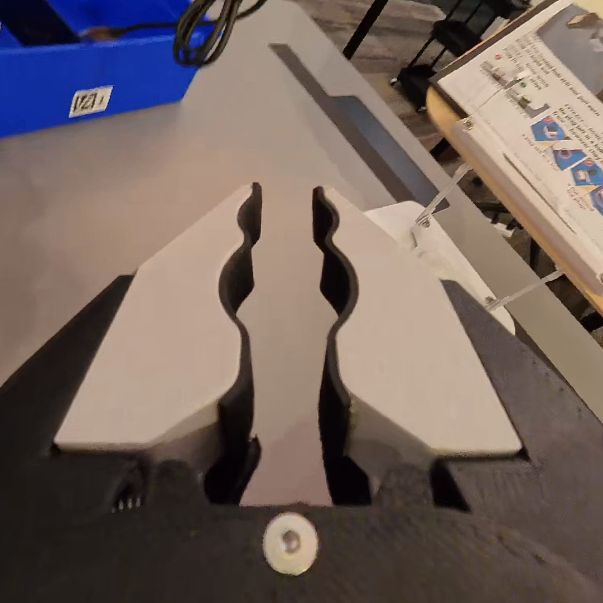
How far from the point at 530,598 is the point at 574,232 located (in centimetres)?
44.4

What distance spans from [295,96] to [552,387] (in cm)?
66.1

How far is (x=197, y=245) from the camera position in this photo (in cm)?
10.2

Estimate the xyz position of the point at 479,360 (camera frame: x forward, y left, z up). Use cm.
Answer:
(8.0, -3.0, -0.9)

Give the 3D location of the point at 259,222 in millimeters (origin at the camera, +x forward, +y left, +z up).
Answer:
(124, 12, 23)

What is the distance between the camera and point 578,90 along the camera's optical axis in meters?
0.438

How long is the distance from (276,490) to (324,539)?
1.061ft

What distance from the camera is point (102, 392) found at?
0.072 meters

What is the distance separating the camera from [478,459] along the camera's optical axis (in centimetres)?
6.7

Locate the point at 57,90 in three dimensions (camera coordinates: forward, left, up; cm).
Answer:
(36.3, 21.5, 18.5)

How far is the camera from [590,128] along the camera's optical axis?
1.423 feet

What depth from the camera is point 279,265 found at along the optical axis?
467 millimetres

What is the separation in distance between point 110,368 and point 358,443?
0.042 meters

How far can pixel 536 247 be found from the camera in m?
2.010

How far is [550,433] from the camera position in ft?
0.230

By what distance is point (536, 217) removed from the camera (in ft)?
1.389
